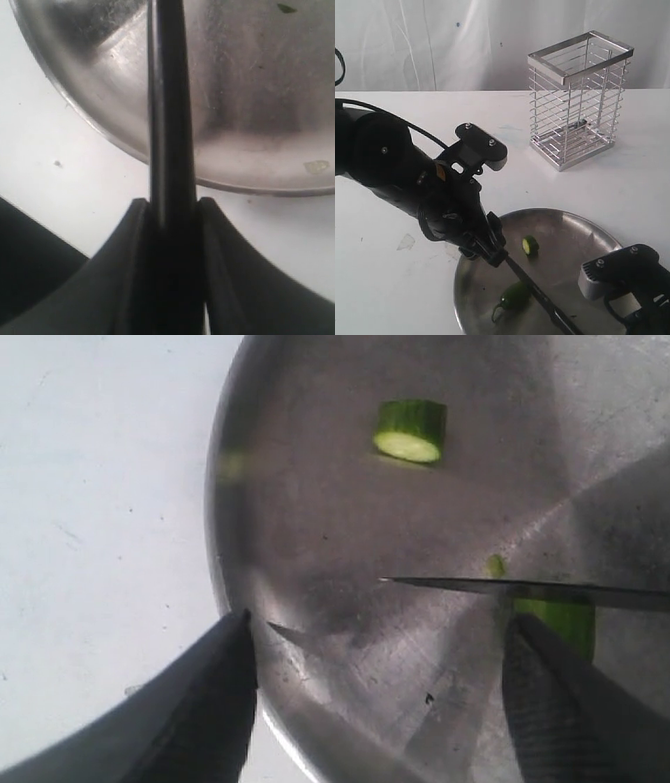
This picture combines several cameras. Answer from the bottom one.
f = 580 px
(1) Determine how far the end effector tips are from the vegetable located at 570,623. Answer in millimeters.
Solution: 76 millimeters
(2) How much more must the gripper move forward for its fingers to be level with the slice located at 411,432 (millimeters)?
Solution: 66 millimeters
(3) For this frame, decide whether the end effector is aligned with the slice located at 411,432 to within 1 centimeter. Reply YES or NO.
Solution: NO
